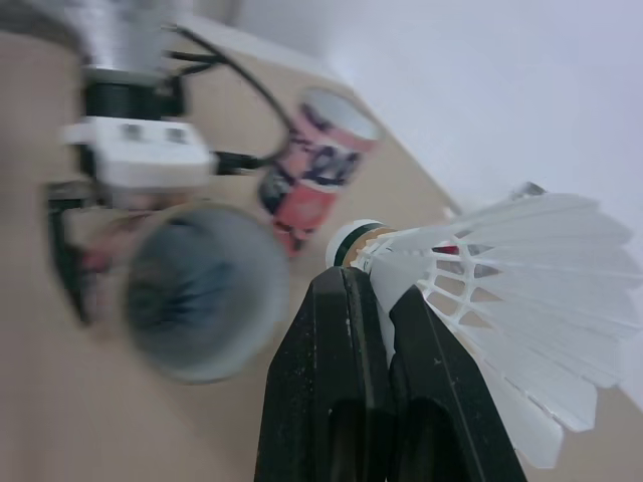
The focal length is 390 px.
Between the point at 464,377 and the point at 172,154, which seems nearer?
the point at 464,377

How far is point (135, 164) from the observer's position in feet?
0.565

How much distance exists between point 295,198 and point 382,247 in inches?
8.95

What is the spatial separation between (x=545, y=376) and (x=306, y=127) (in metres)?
0.231

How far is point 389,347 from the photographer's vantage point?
0.065 meters

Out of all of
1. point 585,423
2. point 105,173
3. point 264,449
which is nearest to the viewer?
point 264,449

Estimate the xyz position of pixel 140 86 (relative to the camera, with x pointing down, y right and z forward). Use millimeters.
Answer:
(-82, -97, 207)

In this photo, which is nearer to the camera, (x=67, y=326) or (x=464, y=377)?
(x=464, y=377)

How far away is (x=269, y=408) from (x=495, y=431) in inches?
1.32

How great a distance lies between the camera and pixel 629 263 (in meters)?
0.098

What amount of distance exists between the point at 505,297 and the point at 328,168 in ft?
0.684

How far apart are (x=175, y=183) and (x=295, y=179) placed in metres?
0.136

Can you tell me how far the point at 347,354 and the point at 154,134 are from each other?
0.170m

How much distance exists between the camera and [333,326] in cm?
6.6

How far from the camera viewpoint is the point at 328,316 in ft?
0.224

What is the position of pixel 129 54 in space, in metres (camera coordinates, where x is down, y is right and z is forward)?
(-0.099, -0.103, 0.206)

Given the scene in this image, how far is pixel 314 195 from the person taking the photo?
1.035ft

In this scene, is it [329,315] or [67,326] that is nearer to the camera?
[329,315]

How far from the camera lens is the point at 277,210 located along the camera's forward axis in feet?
1.082

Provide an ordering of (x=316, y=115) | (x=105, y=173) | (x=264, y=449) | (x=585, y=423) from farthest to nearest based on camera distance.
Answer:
(x=316, y=115), (x=105, y=173), (x=585, y=423), (x=264, y=449)

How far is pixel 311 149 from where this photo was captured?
0.975 feet

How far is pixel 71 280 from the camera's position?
212 mm

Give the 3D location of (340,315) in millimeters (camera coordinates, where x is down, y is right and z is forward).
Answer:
(13, 3, 68)
